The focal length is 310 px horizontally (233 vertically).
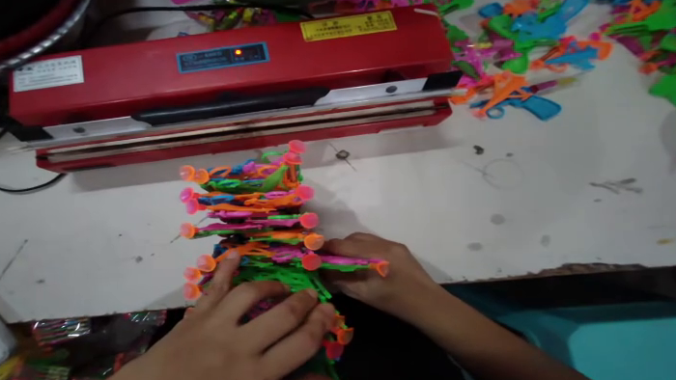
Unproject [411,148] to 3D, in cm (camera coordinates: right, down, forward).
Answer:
(8.1, -6.6, 39.6)

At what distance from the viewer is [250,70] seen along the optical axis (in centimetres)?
27.9

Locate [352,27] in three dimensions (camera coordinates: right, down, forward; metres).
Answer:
(0.011, -0.208, 0.302)

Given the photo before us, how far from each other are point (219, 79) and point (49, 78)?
0.169m

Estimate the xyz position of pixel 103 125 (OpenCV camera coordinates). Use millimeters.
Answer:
(-211, -78, 233)

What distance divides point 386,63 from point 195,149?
22.0cm

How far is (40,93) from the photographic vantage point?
0.767 ft

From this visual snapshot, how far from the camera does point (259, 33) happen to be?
28.3cm

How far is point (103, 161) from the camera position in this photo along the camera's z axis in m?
0.271

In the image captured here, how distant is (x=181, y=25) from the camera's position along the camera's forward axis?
0.359 m

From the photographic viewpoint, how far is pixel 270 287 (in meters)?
0.197

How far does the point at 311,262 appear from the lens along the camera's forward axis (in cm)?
21.7

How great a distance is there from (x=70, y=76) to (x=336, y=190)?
1.045 feet

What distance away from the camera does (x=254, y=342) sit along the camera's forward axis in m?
0.161

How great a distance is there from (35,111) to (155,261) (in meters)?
0.241

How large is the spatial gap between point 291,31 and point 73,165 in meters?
0.287

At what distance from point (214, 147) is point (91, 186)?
0.178 meters

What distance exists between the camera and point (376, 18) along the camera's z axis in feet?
1.015
